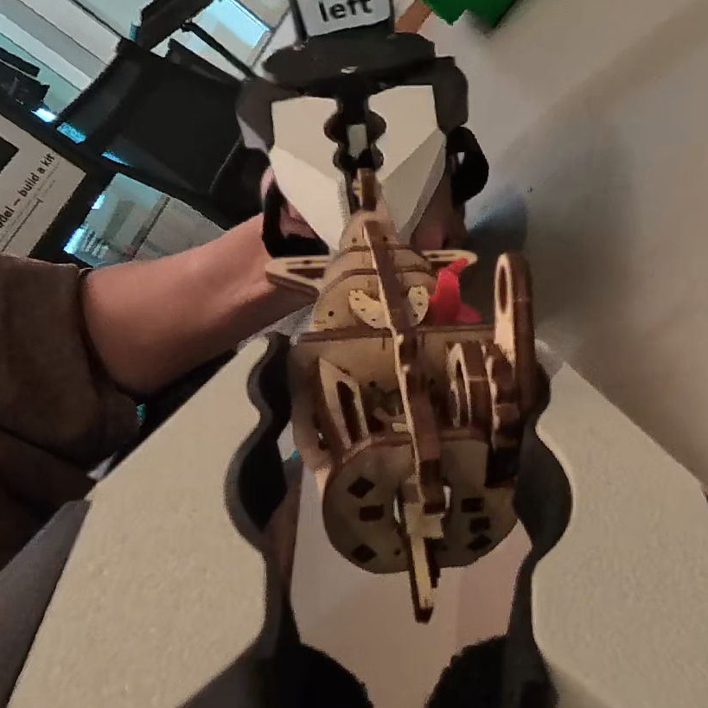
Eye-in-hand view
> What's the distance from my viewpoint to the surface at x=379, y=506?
4.6 inches
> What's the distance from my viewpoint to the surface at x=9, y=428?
18.3 inches
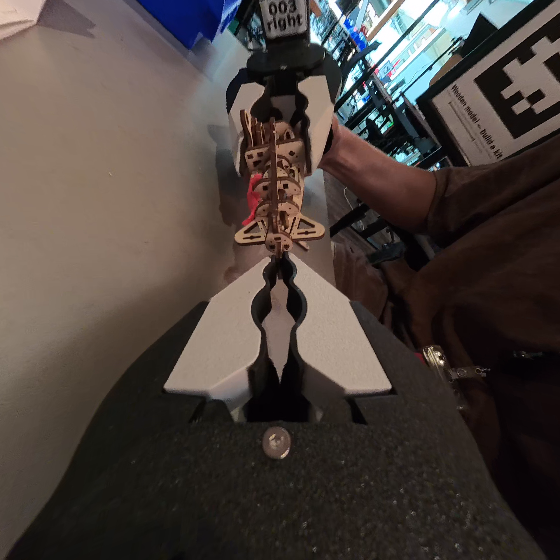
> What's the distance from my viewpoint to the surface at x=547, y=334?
9.8 inches
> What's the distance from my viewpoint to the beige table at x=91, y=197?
5.4 inches
